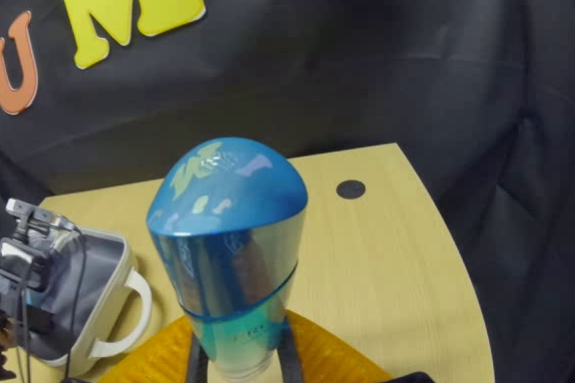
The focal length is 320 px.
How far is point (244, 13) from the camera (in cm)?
52.3
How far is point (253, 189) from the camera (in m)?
0.07
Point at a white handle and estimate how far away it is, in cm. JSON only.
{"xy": [105, 348], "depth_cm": 34.7}
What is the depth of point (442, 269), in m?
0.36
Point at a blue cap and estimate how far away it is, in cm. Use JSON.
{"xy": [229, 203], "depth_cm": 6.8}
